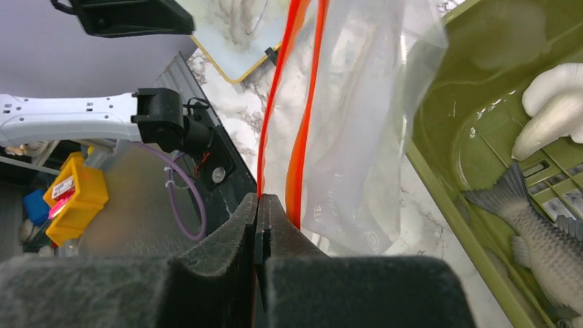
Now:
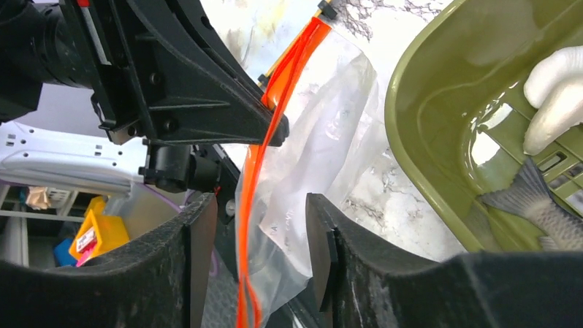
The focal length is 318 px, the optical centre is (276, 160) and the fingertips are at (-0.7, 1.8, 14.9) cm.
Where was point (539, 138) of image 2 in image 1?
[529, 143]
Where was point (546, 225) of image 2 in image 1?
[520, 225]
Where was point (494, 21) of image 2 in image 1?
[508, 25]
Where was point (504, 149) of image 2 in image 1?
[493, 151]
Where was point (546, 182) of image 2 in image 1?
[526, 187]
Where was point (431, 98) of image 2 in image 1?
[437, 88]
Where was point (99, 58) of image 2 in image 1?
out of view
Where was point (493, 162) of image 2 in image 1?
[481, 162]
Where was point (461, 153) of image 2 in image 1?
[453, 149]
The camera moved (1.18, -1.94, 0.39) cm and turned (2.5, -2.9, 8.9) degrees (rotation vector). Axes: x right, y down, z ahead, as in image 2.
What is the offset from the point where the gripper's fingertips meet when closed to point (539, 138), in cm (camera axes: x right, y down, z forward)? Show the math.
Same point in image 1: (529, 143)
Lens distortion: small
With the camera's turn undone = (529, 143) rotated by (-2.5, 2.9, -8.9) degrees = (550, 115)
Shift in y = 115 - 138 = -23 px
Pixels from centre = 115 - 160 = -45 px
Depth = (focal length × move down - pixels from centre × move ahead) / shift = (318 × (-1.94) - (-45) × 0.39) / (-23) = (-616.92 - (-17.55)) / (-23) = -599.37 / (-23) = 26.1 cm
Right of the camera ≈ 22.0 cm
Down from the camera ≈ -1.8 cm
From the fingertips = (right, down, depth) - fingertips = (22.0, -1.8, 26.1) - (-0.7, 1.8, 14.9) = (22.7, -3.6, 11.2) cm
Would the fingertips close on that exact spot? no
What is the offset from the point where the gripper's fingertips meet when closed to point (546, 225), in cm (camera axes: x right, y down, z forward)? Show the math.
Same point in image 1: (520, 225)
Lens distortion: small
With the camera's turn undone = (520, 225) rotated by (-2.5, 2.9, -8.9) degrees = (557, 201)
Shift in y = 201 - 225 = -24 px
Pixels from centre = 201 - 160 = 41 px
Depth = (focal length × move down - pixels from centre × move ahead) / shift = (318 × (-1.94) - 41 × 0.39) / (-24) = (-616.92 - 15.99) / (-24) = -632.91 / (-24) = 26.4 cm
Right of the camera ≈ 22.8 cm
Down from the camera ≈ 5.5 cm
From the fingertips = (right, down, depth) - fingertips = (22.8, 5.5, 26.4) - (-0.7, 1.8, 14.9) = (23.5, 3.7, 11.5) cm
Would the fingertips close on that exact spot? no
